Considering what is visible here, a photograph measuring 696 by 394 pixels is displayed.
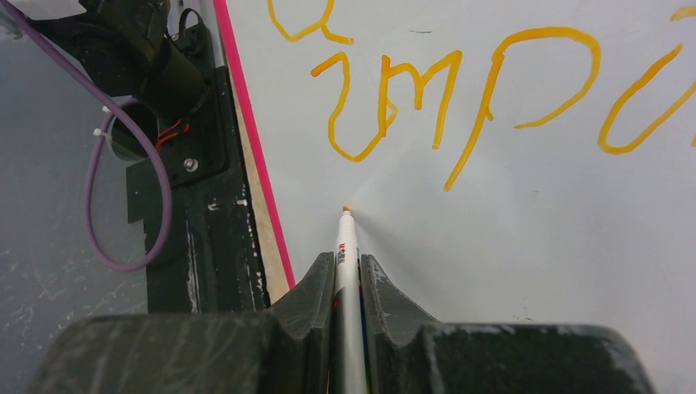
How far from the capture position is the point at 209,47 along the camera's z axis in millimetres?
397

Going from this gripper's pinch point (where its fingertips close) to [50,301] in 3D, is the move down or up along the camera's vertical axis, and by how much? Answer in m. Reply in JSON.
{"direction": "down", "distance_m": 0.073}

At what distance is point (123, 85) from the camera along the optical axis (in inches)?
11.59

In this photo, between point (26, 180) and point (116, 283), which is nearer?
point (116, 283)

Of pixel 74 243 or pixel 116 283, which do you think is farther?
pixel 74 243

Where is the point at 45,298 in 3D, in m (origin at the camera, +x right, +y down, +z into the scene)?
(-0.309, 0.096, 0.351)

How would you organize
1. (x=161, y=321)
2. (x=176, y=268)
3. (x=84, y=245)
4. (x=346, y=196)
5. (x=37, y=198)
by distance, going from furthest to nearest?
(x=37, y=198), (x=84, y=245), (x=176, y=268), (x=346, y=196), (x=161, y=321)

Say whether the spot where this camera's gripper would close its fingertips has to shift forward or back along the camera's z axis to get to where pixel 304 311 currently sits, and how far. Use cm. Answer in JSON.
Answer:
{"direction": "back", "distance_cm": 6.4}

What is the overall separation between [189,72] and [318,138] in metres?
0.238

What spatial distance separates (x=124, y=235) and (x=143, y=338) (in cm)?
38.1

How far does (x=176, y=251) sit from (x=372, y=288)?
28.7 cm

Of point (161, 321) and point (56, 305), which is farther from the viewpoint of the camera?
point (56, 305)

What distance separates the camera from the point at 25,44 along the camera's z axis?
499 millimetres

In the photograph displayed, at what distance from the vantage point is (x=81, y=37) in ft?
0.819

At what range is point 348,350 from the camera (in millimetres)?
91

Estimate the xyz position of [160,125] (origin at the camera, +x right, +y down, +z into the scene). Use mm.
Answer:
(-202, -80, 367)

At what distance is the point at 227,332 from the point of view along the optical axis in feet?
0.111

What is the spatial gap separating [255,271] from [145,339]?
0.934ft

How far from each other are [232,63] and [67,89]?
0.414 meters

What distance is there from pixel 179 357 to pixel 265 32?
157mm

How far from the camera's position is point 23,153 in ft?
1.403

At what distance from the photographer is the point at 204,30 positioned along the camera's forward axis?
402 millimetres

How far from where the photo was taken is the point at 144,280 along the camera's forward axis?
1.081 feet

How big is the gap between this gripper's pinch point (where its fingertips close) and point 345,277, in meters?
0.029

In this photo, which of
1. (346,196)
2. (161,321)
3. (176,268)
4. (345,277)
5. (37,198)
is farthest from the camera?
(37,198)

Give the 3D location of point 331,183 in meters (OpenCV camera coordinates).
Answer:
(-0.012, -0.010, 0.191)

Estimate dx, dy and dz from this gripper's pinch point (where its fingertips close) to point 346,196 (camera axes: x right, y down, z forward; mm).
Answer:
(-2, -29, 42)
